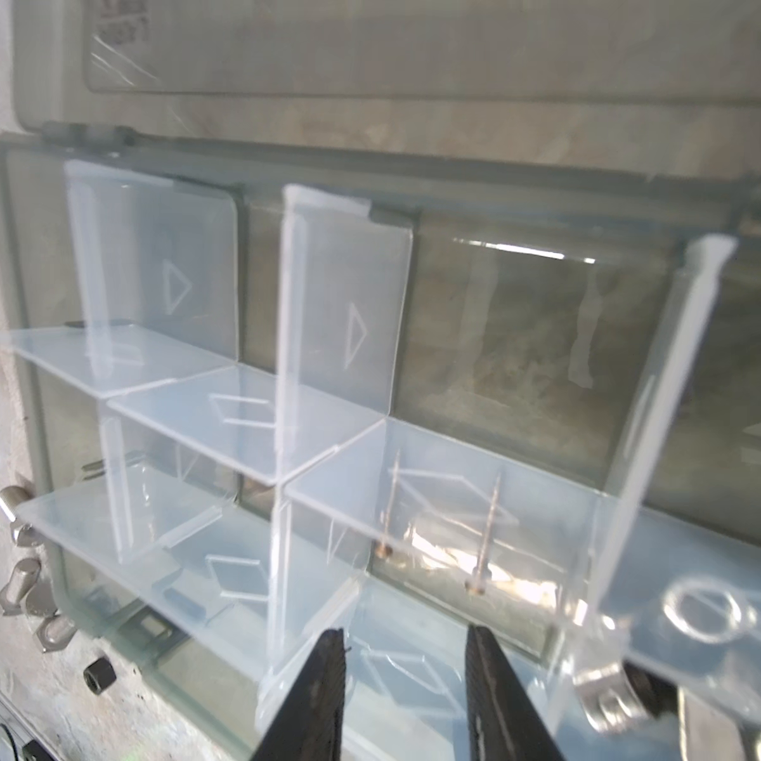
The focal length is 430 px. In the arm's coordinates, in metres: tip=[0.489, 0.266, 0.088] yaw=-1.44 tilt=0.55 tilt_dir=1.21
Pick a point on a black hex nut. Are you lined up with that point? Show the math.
Black hex nut: pixel (97, 675)
Where the gripper would land: (484, 530)
Offset right in the picture ~ -0.291 m
Offset up in the picture ~ -0.180 m
Picture right, in the arm's axes = (cos(yaw), sin(yaw)) = (cos(-1.44), sin(-1.44)) = (0.130, -0.991)
Picture up, in the arm's axes = (-sin(yaw), cos(yaw)) = (0.991, 0.130)
Move = offset right * picture right + offset up * picture up = -0.291 * (0.130, -0.991) + (-0.180) * (0.991, 0.130) = (-0.216, 0.265) m
New position = tip + move = (0.489, 0.266) + (-0.216, 0.265) = (0.273, 0.531) m
Distance to move = sqrt((-0.216)**2 + 0.265**2) = 0.342 m
Lined up (within 0.02 m)? 0.342 >= 0.02, so no
